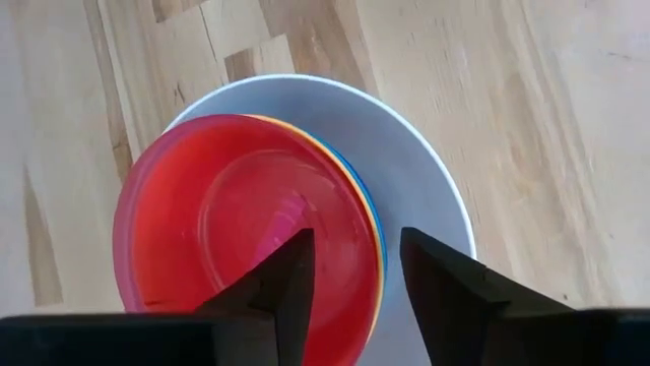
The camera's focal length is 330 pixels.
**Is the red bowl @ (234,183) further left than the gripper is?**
Yes

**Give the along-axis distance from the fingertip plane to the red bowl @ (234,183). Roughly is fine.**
0.05 meters

